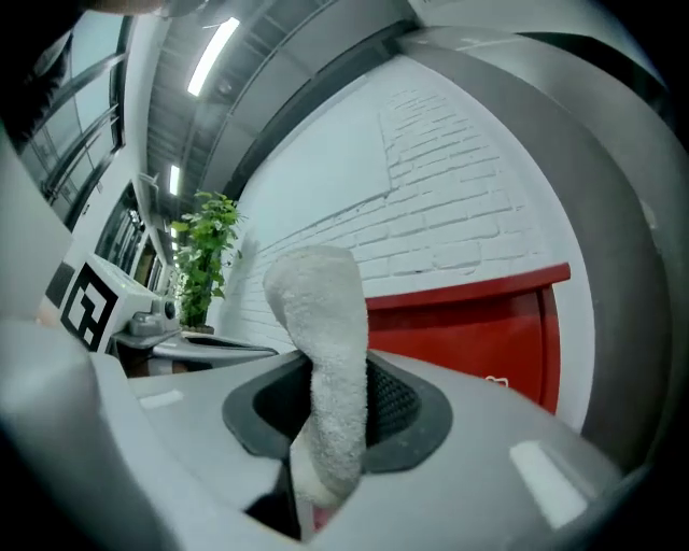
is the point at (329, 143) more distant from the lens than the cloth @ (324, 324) Yes.
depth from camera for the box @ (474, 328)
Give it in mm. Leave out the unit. 135
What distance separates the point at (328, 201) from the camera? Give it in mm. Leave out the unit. 762
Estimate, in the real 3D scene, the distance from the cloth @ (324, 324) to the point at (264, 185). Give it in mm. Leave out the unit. 2175
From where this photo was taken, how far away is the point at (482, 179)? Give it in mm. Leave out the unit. 344
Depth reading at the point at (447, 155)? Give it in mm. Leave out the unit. 430
